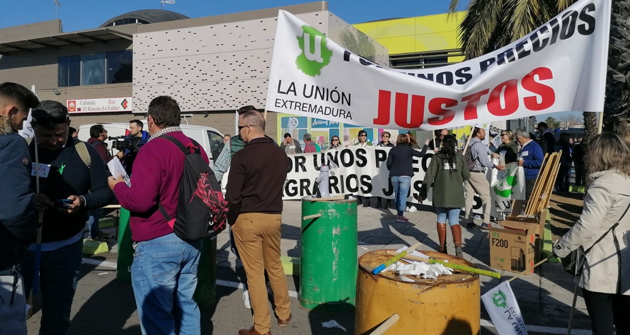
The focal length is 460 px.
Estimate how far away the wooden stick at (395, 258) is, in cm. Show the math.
Edge pixels: (372, 273), (420, 242)
Real size ≈ 34.5 cm
Size in pixels = √((420 − 372)² + (273 − 242)²) = 57 px
Distance from the camera = focal length × real size ÷ size in pixels = 460 × 34.5 ÷ 57 = 278.4 cm
